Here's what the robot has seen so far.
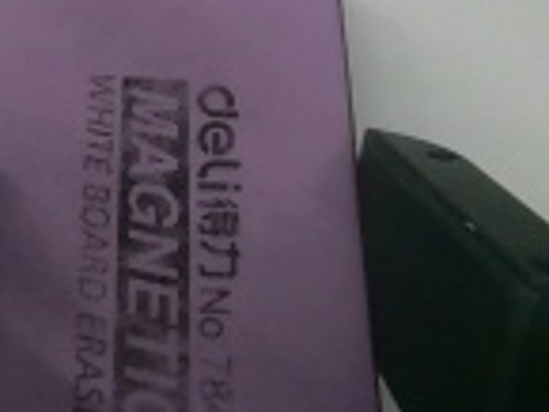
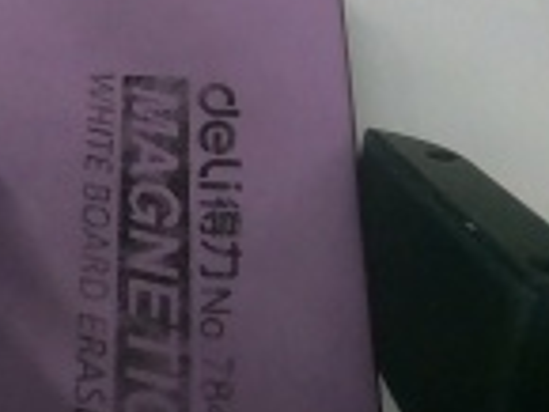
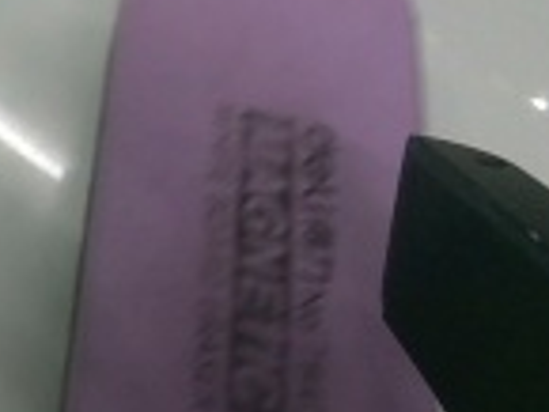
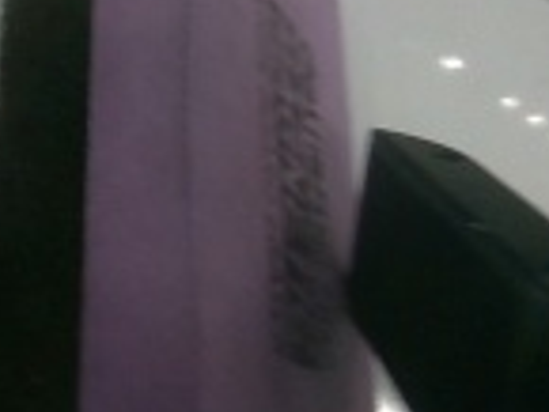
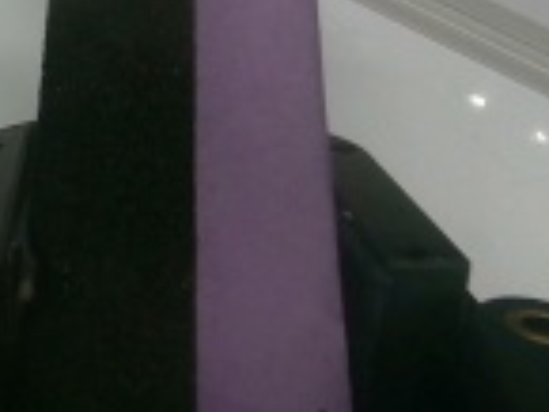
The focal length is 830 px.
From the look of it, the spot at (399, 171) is 18 centimeters from the camera.
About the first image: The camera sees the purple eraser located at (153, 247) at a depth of 9 centimeters.
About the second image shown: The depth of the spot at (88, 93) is 9 centimeters.
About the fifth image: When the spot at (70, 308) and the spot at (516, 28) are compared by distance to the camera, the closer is the spot at (70, 308).
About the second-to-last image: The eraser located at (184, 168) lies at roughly 7 centimeters from the camera.
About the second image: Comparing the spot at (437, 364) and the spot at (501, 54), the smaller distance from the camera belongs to the spot at (437, 364).
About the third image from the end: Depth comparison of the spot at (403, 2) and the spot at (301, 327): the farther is the spot at (403, 2).
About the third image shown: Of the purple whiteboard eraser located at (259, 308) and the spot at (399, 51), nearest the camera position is the purple whiteboard eraser located at (259, 308).
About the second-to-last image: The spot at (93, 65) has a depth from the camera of 8 centimeters.
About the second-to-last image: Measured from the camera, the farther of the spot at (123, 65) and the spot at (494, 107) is the spot at (494, 107).
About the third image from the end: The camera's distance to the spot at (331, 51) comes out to 14 centimeters.
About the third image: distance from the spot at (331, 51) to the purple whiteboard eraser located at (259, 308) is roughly 5 centimeters
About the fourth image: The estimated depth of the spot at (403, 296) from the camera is 9 centimeters.
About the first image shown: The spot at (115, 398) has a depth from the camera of 8 centimeters.
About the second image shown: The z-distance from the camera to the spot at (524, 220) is 8 centimeters.
